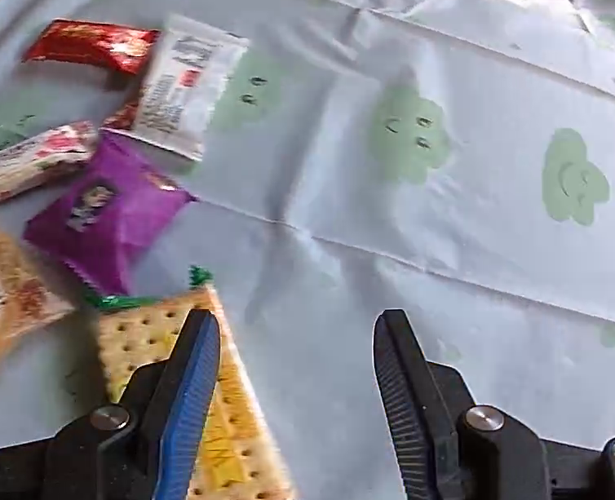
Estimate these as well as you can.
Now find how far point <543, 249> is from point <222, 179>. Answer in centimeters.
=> I get 15.8 centimeters.
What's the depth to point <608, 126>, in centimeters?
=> About 27.0 centimeters from the camera.
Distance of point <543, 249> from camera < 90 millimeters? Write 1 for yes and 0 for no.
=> 0
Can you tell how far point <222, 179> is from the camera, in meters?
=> 0.228 meters from the camera.
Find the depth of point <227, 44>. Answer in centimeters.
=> Close to 26.0 centimeters.
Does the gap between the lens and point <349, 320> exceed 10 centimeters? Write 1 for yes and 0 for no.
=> 1
